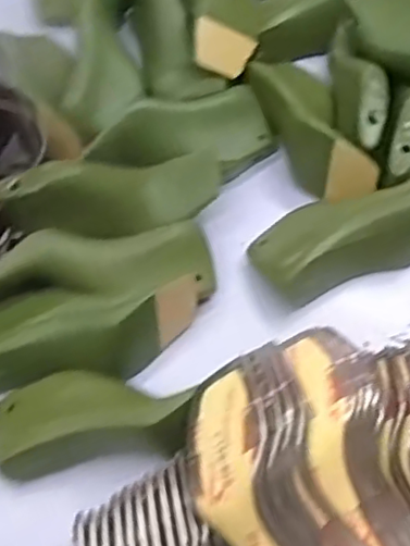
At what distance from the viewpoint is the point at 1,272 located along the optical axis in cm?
62.5

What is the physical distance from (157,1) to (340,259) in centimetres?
39.1

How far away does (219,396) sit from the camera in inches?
20.40

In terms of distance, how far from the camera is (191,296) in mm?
662

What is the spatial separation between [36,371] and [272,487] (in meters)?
0.247

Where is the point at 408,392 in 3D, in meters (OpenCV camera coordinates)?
(0.169, 0.099, 0.566)

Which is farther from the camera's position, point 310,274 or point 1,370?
point 310,274

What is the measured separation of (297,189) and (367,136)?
3.67 inches

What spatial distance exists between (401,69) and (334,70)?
0.300 ft

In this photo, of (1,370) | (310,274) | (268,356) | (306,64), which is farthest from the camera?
(306,64)

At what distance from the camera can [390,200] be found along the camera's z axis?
67.8 cm

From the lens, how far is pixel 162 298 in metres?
0.642

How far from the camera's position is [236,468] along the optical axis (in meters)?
0.477

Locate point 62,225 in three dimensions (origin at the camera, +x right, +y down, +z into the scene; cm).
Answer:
(-13.8, -4.5, 66.9)

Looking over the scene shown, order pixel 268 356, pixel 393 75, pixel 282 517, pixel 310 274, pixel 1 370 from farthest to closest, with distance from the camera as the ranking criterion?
pixel 393 75 > pixel 310 274 > pixel 1 370 > pixel 268 356 > pixel 282 517

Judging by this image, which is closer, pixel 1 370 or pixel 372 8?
pixel 1 370

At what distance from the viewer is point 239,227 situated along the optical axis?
0.715m

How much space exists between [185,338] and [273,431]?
205mm

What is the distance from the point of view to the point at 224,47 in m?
0.772

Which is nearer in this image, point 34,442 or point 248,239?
point 34,442

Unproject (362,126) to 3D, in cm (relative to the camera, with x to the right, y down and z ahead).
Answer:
(16.1, -14.9, 71.5)

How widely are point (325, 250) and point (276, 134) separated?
18.4 cm

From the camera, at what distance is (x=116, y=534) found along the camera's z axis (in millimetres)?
495
